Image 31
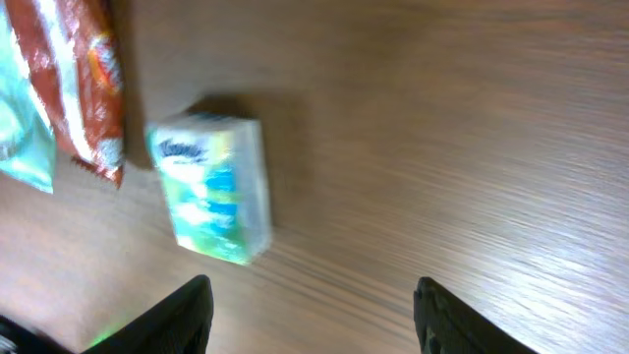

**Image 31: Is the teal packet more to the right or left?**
left

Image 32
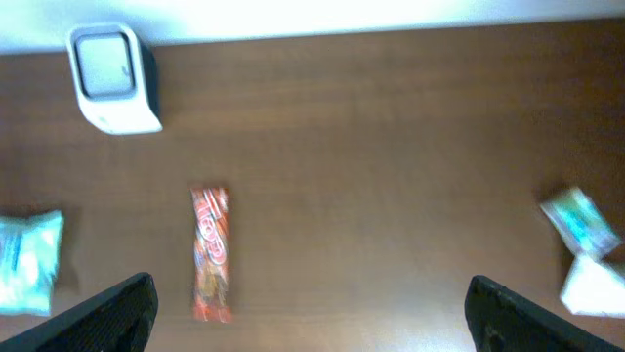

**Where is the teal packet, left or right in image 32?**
right

